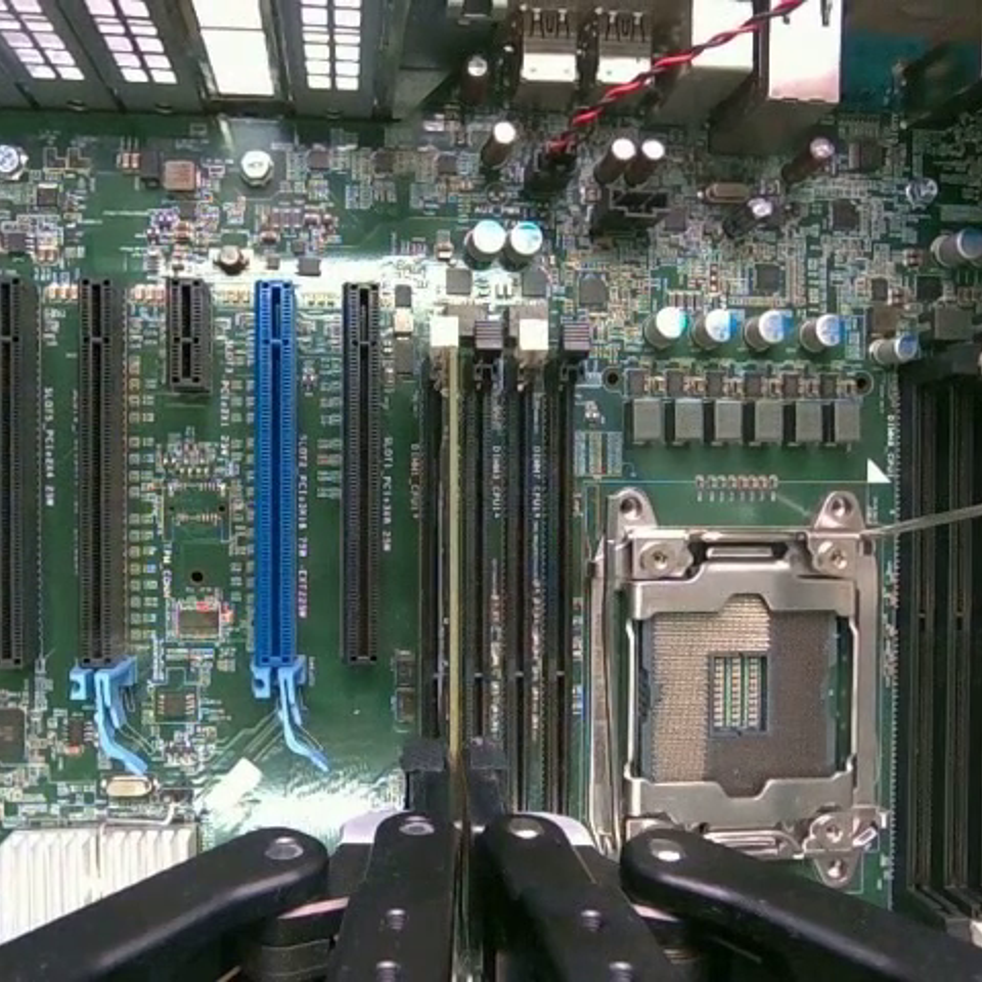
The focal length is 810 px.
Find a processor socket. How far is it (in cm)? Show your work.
Location: (733, 639)
Edge pixels: (606, 687), (876, 687)
Apparent size = 876 − 606 = 270 px
Physical size ≈ 7.1 cm
Distance from the camera = focal length × physical size ÷ apparent size = 810 × 7.1 ÷ 270 = 21.3 cm
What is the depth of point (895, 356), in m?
0.203
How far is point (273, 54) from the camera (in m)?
0.169
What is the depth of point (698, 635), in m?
0.202
